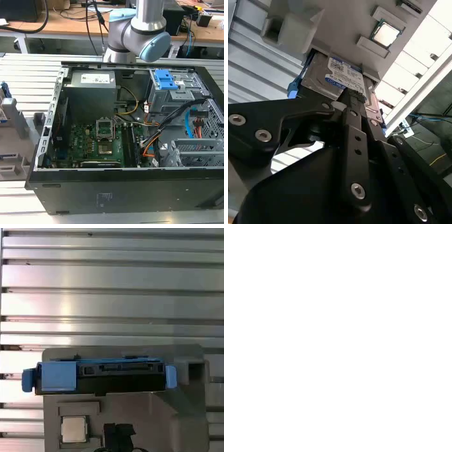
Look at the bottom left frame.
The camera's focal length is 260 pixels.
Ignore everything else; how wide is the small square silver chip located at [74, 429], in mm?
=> 37
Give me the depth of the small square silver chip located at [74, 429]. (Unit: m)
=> 0.331
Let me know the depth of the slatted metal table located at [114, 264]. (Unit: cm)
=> 36.0
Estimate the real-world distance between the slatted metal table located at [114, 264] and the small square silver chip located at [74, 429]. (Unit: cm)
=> 23.0
